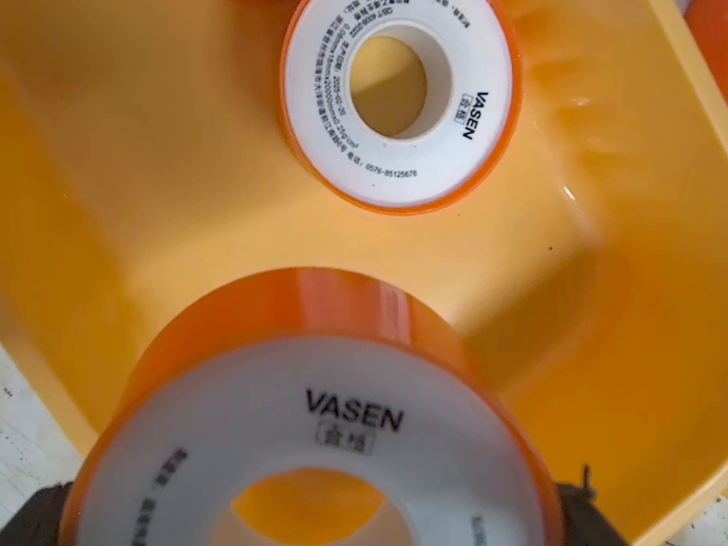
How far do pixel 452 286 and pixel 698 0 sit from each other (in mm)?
119

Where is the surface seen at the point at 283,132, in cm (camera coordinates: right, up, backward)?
(-2.3, 3.8, -17.5)

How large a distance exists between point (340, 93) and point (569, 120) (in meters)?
0.07

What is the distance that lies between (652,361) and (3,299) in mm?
178

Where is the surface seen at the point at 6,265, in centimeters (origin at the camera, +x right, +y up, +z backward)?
(-7.8, 0.2, -12.9)

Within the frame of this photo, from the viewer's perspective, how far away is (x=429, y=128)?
177 mm

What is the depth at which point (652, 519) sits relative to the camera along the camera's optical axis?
17.5 cm

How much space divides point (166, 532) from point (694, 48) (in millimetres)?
146

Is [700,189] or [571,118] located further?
[571,118]

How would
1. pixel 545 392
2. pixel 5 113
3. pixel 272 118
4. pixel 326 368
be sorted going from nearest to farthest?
pixel 326 368, pixel 5 113, pixel 272 118, pixel 545 392

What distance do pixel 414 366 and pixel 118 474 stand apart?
1.55 inches

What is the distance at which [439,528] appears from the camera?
0.09 metres

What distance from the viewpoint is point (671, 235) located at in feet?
0.62

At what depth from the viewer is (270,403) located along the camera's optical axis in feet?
0.26

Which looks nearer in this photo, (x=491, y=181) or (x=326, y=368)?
(x=326, y=368)

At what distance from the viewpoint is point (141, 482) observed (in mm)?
81

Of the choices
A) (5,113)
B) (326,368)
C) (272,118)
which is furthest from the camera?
(272,118)

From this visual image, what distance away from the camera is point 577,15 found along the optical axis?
6.50 inches

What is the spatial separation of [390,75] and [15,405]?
0.15m

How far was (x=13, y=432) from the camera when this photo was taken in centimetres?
19.4

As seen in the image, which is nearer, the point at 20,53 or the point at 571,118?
the point at 20,53

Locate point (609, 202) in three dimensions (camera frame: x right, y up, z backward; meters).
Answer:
(0.076, 0.022, -0.205)

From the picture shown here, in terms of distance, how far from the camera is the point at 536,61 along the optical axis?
7.40 inches
